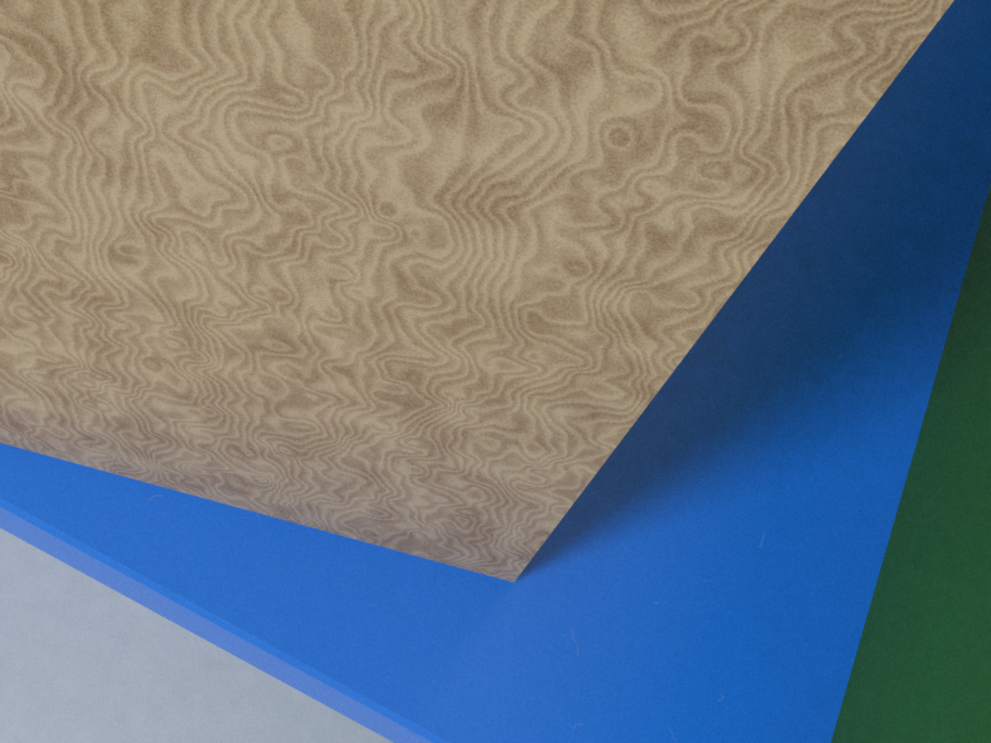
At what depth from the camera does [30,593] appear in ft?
3.64

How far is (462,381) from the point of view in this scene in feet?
0.93

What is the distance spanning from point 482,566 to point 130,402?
0.422 feet

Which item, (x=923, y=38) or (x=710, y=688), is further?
(x=710, y=688)

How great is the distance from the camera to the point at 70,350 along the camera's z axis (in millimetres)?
310

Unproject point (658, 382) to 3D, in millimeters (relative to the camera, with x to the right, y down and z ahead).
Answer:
(38, 3, 267)

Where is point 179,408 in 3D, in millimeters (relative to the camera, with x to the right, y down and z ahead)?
(-90, 11, 328)

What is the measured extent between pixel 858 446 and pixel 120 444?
277 millimetres

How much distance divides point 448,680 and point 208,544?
90mm

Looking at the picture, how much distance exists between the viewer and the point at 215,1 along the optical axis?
0.19m

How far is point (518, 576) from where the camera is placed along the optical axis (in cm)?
38.7

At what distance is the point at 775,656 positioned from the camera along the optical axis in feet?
1.32

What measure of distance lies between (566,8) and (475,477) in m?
0.17

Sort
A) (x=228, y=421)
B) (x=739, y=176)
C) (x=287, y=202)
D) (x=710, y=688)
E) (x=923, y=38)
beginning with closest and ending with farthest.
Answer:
(x=923, y=38), (x=739, y=176), (x=287, y=202), (x=228, y=421), (x=710, y=688)

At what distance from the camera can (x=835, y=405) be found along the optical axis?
0.46 m

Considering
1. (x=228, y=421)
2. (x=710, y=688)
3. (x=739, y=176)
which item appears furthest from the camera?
(x=710, y=688)

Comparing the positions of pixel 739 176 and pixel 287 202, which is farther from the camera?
pixel 287 202

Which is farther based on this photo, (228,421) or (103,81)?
(228,421)

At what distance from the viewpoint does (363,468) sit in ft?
1.11

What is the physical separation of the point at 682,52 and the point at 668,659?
0.26m

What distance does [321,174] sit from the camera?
226 millimetres

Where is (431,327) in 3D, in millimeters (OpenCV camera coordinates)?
(-15, -10, 266)

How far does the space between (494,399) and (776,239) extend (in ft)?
0.81
